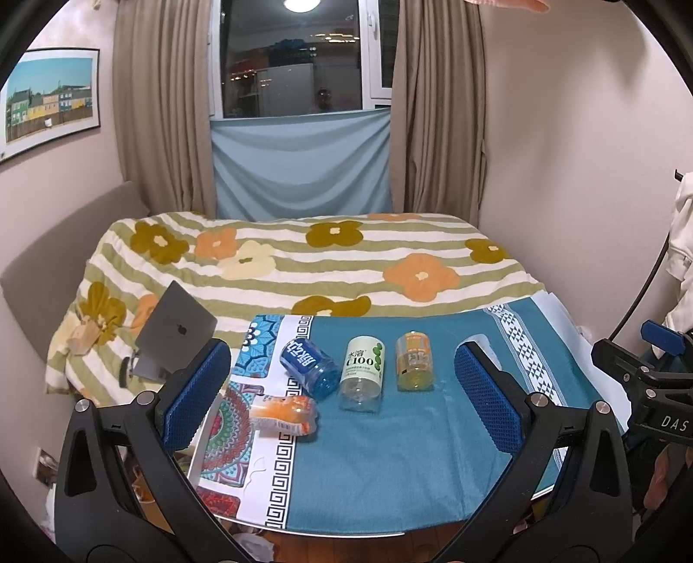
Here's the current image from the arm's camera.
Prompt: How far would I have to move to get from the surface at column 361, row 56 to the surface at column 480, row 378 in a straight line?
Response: 172.1 centimeters

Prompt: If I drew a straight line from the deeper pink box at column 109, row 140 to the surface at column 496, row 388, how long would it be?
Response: I can't see the deeper pink box here.

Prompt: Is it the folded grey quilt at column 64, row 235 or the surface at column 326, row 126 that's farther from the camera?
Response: I can't answer that: there isn't a folded grey quilt in the photo.

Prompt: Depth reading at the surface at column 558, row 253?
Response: 86.5 centimeters

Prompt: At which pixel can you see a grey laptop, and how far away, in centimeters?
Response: column 176, row 331, 62.6 centimeters

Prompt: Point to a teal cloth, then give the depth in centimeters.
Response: column 389, row 459, 28.9 centimeters

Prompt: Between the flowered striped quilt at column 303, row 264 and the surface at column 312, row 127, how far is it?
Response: 88.7 centimeters

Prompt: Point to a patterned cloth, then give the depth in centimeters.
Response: column 234, row 433, 31.7 centimeters

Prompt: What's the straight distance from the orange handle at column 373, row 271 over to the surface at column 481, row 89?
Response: No orange handle in view, so I can't say.

